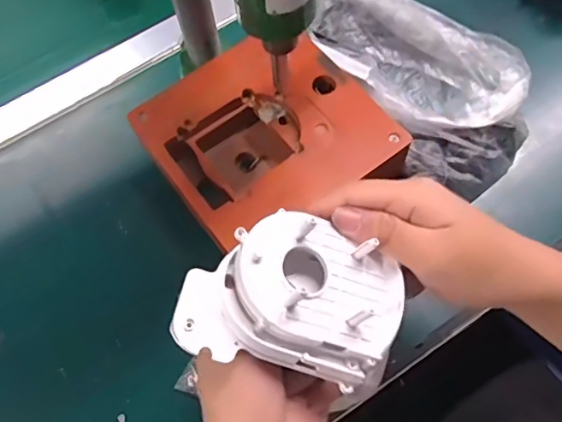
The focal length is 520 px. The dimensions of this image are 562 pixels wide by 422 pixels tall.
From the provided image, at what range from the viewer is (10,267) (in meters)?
0.42

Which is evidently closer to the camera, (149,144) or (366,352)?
(366,352)

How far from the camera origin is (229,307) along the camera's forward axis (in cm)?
24.5

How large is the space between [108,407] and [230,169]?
0.20 meters

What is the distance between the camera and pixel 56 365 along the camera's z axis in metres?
0.39

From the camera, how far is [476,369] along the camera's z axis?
1.387ft

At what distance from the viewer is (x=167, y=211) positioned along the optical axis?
0.43 metres

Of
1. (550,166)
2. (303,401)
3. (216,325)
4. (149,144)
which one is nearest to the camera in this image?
(216,325)

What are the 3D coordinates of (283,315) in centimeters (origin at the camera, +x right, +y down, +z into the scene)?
(0.1, 4.8, 23.9)

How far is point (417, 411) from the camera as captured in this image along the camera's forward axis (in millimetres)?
437

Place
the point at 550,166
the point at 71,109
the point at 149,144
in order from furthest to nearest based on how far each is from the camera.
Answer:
the point at 71,109
the point at 550,166
the point at 149,144

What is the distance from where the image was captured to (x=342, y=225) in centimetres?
27.2

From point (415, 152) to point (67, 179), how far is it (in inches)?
11.53

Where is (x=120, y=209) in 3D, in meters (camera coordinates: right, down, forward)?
(-0.135, -0.001, 0.433)

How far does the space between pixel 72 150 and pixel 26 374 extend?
0.620ft

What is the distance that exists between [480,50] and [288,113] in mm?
187

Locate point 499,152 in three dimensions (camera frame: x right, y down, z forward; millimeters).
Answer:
(172, -46, 414)

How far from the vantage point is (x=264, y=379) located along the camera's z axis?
245 millimetres

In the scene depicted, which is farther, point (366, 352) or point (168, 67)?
point (168, 67)

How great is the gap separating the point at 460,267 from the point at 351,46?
0.29 m

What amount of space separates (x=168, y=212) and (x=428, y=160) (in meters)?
0.21

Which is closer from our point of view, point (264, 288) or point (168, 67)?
point (264, 288)

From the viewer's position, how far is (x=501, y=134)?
41.5 cm
